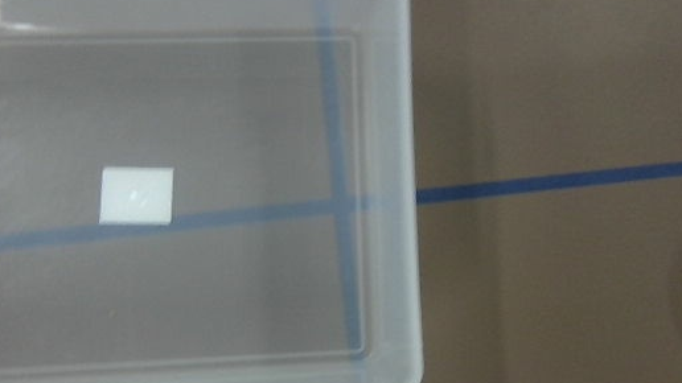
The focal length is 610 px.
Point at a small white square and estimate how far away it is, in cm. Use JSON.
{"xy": [135, 194], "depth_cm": 40.2}
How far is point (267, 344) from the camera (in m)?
0.40
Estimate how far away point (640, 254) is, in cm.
42.0
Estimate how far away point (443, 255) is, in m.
0.41
